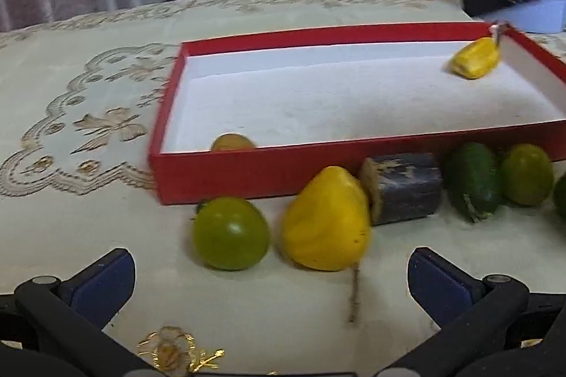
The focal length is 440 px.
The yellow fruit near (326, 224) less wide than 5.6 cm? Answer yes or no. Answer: yes
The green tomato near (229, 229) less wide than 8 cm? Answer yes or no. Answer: yes
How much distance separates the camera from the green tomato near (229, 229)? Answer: 18.6 cm
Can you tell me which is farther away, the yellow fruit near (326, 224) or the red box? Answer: the red box
